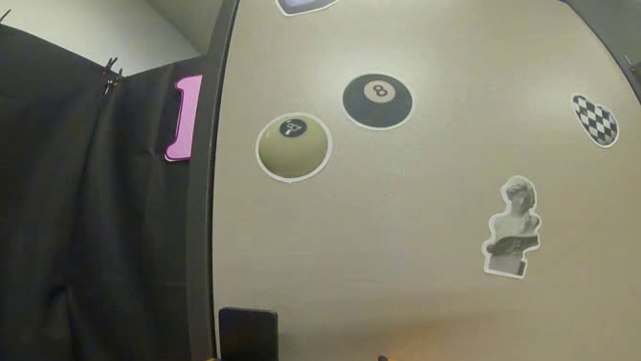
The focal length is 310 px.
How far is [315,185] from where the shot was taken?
18.0cm

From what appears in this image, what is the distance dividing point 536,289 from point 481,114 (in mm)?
126

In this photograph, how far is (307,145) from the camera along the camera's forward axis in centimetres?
18.9

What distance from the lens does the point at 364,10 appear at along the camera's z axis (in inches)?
8.50

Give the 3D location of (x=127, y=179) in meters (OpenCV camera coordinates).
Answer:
(-0.508, -0.025, 0.704)

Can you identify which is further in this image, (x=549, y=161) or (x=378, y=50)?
(x=378, y=50)

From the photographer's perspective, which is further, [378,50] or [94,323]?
[94,323]

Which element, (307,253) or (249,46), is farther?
(249,46)

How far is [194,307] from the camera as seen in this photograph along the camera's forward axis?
0.166 m

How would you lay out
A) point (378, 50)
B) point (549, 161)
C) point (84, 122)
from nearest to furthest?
point (549, 161)
point (378, 50)
point (84, 122)

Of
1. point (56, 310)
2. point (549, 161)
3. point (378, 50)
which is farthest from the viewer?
point (56, 310)

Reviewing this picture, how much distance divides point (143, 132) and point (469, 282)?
0.880 m

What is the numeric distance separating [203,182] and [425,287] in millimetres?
156

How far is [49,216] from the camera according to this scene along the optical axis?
0.636 metres

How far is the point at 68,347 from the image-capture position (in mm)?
497

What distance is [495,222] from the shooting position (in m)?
0.156

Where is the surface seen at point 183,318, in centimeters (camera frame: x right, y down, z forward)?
(-31.4, 34.5, 57.8)

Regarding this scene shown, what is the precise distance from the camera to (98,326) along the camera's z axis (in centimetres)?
53.9

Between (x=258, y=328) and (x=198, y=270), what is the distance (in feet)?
0.195

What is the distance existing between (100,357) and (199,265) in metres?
0.731

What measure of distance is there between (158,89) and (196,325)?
909 mm

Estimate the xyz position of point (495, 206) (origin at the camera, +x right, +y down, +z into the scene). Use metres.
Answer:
(0.102, 0.012, 0.159)

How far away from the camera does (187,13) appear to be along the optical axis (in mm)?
2022
